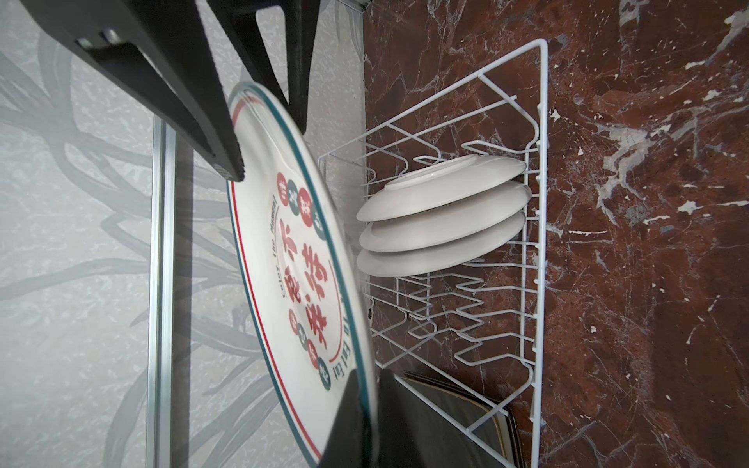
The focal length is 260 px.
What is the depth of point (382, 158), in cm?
57.5
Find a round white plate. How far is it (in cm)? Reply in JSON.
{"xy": [435, 226], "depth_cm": 23.0}
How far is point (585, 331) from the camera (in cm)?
27.3
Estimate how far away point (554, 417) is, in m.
0.30
